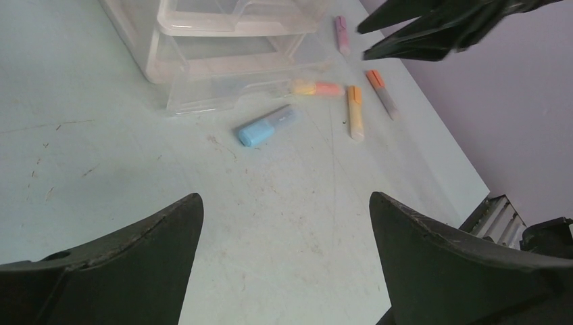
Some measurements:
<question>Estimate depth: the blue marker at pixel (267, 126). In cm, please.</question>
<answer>35.6</answer>
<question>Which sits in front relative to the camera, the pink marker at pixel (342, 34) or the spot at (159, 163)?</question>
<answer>spot at (159, 163)</answer>
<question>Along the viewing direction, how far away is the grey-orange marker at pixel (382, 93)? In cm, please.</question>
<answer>58.1</answer>
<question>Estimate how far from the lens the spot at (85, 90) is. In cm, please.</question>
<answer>27.3</answer>
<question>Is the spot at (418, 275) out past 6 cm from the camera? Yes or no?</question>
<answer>Yes.</answer>
